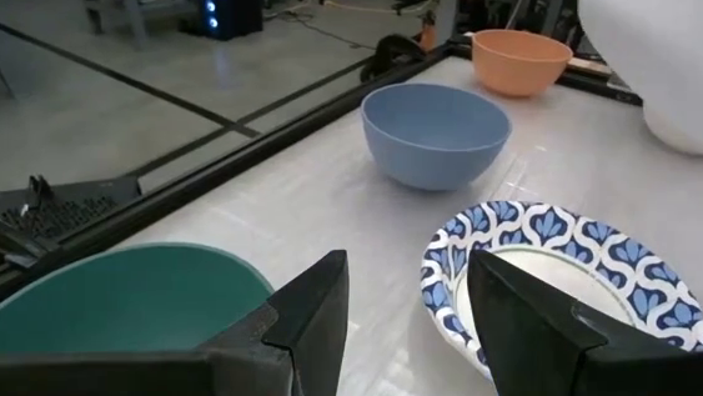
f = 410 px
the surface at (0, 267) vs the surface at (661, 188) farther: the surface at (661, 188)
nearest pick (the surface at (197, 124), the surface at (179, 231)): the surface at (179, 231)
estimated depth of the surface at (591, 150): 51 centimeters
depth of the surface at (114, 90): 236 centimeters
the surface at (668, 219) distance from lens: 39 centimeters
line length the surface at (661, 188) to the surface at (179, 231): 51 centimeters
